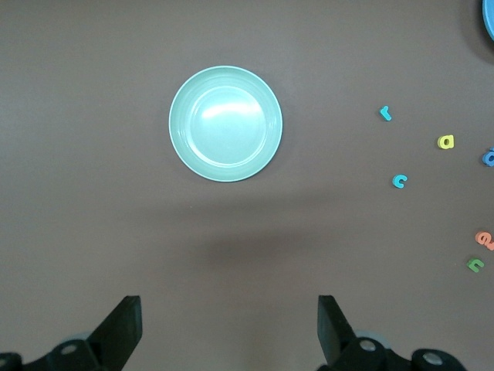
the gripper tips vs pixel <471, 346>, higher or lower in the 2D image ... higher
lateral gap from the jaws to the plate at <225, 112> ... left: 33 millimeters
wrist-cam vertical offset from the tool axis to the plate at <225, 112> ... up: 165 millimeters
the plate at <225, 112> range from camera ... 534 millimeters
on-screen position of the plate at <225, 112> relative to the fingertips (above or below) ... above
